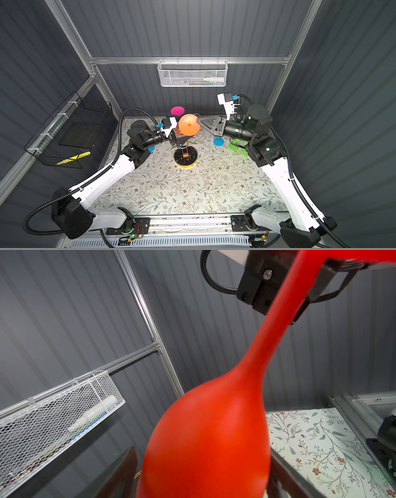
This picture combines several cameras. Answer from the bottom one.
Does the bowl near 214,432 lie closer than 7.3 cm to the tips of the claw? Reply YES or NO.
YES.
